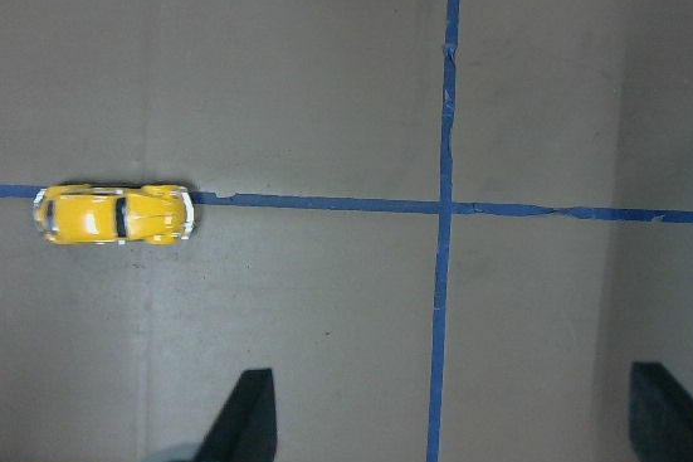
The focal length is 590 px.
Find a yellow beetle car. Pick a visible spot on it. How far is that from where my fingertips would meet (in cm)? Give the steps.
Where the fingertips would meet: pixel (448, 379), depth ≈ 16.0 cm
Yellow beetle car: pixel (84, 213), depth ≈ 45.4 cm
Ahead = object depth - fingertip depth = 45.4 - 16.0 = 29.4 cm
Right of the fingertips ≈ -26.1 cm
Down from the fingertips ≈ -2.3 cm
Distance = √(ahead² + right² + down²) = √(29.4² + (-26.1)² + (-2.3)²) = 39.4 cm
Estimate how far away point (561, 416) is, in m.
0.498
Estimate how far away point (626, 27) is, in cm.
48.3
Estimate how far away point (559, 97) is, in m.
0.485
